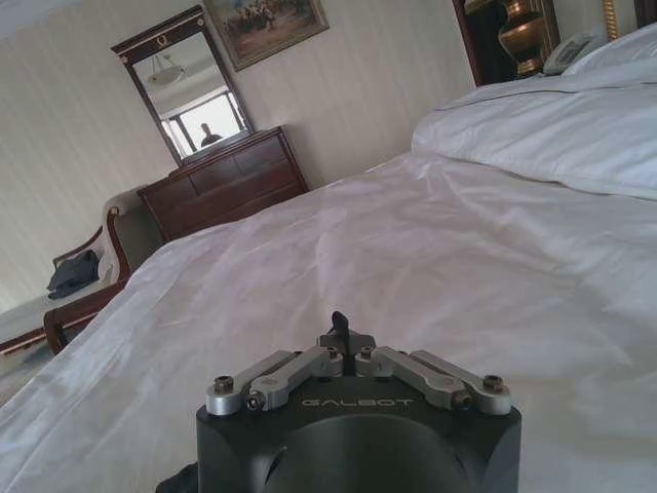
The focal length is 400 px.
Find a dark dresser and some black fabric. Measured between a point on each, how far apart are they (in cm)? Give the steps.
Dark dresser: pixel (254, 175), depth ≈ 292.7 cm
Black fabric: pixel (76, 272), depth ≈ 299.7 cm
Difference across the image ≈ 152.8 cm
Depth difference = 299.7 - 292.7 = 7.0 cm
Distance = √(difference across the image² + depth difference²) = √(152.8² + 7.0²) = 153.0 cm
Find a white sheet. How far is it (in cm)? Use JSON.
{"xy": [516, 277], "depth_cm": 46.6}
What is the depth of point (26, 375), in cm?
289.6
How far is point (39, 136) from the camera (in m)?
3.222
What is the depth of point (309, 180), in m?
3.428
